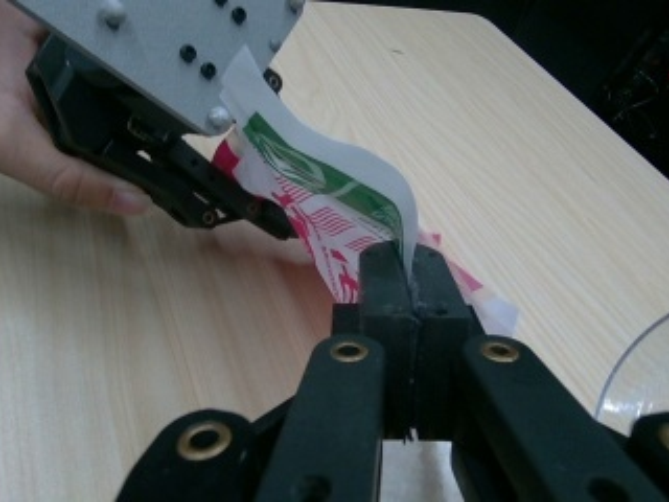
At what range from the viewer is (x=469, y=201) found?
1.189ft

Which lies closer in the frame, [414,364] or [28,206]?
[414,364]

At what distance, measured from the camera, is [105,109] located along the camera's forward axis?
0.554 ft

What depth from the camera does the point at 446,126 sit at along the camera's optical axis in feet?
1.40

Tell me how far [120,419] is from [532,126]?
1.489 ft

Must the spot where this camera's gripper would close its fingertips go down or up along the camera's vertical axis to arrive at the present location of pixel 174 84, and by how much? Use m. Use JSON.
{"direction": "up", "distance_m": 0.057}

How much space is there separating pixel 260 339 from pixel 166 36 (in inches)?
6.26

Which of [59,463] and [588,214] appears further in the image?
[588,214]

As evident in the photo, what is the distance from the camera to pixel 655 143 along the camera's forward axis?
1681 mm

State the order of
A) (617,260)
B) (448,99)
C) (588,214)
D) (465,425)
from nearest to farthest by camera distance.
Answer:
(465,425) → (617,260) → (588,214) → (448,99)

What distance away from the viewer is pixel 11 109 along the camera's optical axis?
17.3 centimetres

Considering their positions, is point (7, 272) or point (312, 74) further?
point (312, 74)

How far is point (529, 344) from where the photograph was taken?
0.28 metres

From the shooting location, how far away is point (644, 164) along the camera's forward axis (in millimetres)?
481

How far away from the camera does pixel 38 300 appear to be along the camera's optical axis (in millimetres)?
231

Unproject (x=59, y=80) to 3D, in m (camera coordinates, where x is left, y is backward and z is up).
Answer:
(0.094, -0.159, 0.059)

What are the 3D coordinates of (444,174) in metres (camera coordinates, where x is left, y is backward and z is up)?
(-0.093, -0.377, 0.064)

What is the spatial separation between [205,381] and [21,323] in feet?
0.30

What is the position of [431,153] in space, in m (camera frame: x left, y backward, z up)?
(-0.085, -0.392, 0.085)

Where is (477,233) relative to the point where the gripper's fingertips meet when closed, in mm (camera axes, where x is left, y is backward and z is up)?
(-95, -228, 22)

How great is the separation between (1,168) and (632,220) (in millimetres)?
461

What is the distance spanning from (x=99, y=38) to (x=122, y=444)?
0.16m

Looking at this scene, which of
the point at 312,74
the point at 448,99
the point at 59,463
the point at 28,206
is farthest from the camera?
the point at 448,99

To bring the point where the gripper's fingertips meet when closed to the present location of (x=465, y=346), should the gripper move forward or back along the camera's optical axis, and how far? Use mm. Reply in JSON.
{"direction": "back", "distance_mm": 37}

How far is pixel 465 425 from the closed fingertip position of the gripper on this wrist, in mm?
43

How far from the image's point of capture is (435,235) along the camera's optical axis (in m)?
0.33

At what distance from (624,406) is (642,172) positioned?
0.44 metres
